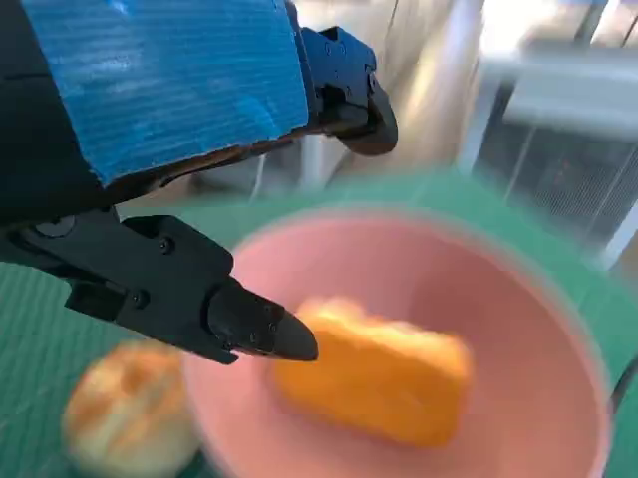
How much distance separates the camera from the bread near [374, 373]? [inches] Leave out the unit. 7.6
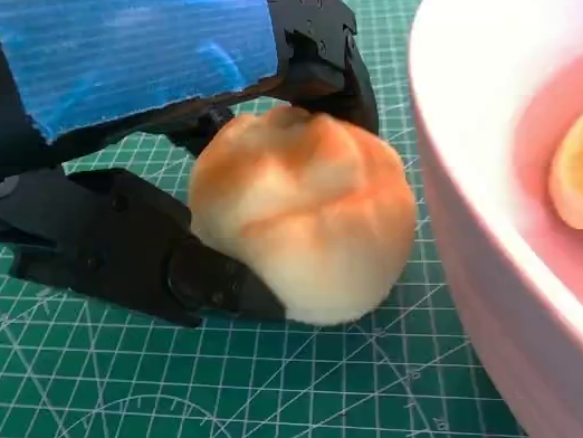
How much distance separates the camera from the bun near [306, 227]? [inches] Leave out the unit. 4.8
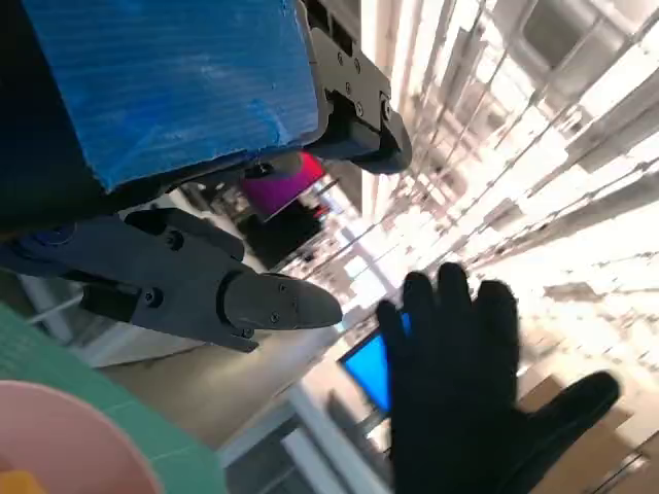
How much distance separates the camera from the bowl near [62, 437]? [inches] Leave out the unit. 10.7
